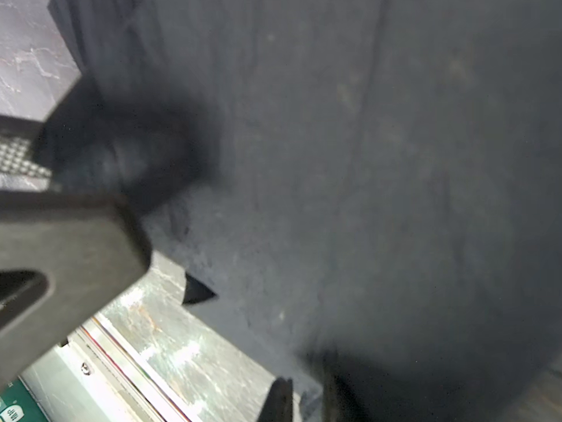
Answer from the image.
Query: Is the surface at (137, 266) nearer to the point the photo was taken from than the surface at (181, 358)?
Result: Yes.
Query: Tell me if the surface at (33, 324) is beyond 20 cm from the camera.
Result: No.
Query: Is the surface at (161, 397) in excess of 11 cm from the lens?
Result: Yes.
